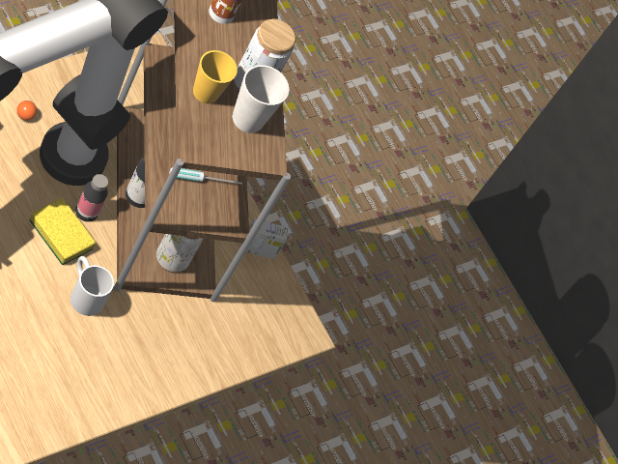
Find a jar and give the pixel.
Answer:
(267, 47)

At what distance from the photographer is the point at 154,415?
10.777 ft

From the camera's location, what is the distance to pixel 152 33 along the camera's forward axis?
3102mm

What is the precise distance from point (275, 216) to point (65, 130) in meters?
1.348

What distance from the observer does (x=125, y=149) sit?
11.604 ft

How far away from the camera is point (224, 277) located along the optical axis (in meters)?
3.371

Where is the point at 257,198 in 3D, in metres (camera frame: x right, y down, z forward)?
(-0.137, -0.089, 4.695)

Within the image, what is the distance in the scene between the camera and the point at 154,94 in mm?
3349

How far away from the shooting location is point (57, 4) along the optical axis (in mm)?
4801

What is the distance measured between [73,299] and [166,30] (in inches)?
66.80

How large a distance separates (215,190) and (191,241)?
116 mm

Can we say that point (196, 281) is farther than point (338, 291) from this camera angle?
No

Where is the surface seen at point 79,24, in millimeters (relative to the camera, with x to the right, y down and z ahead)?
(-393, -355, 3026)

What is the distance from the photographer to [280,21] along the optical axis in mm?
3048

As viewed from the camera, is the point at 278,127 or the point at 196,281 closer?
the point at 278,127

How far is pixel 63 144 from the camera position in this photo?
3.430m

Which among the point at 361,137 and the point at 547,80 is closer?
the point at 361,137

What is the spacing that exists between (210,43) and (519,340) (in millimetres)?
1854
